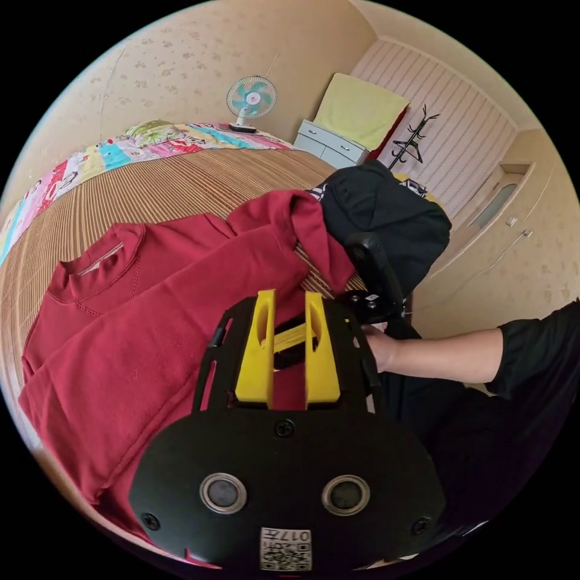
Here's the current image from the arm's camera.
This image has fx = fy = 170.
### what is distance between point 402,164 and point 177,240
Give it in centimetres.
289.7 centimetres.

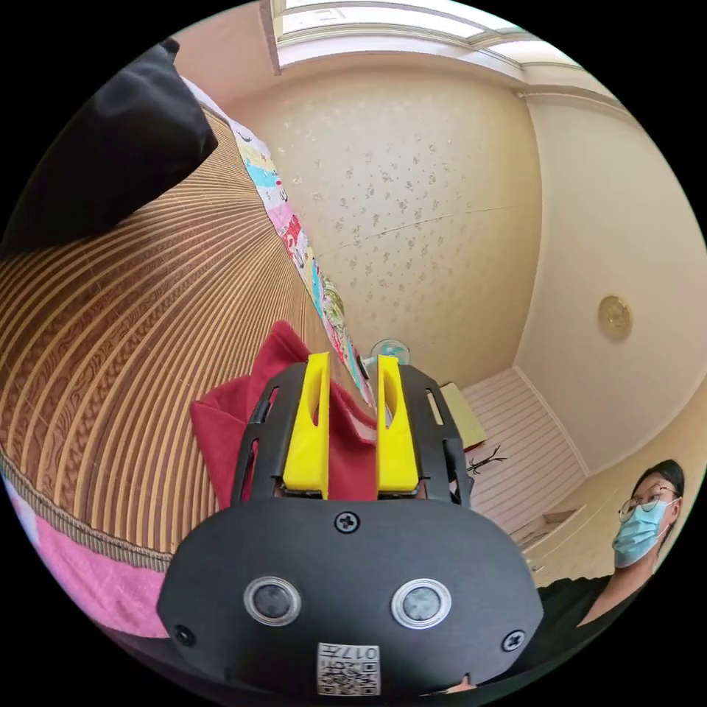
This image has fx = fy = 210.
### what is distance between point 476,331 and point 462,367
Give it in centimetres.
69.8 centimetres.

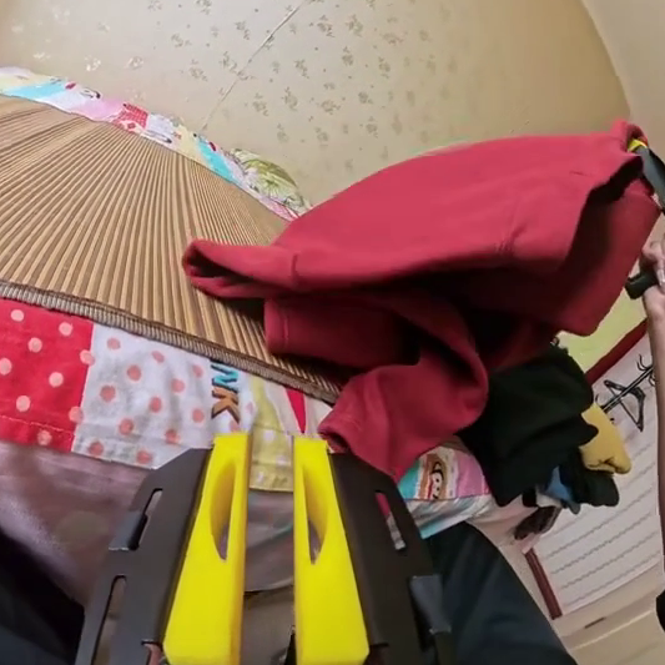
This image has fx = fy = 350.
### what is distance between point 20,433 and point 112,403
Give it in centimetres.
6.4 centimetres.

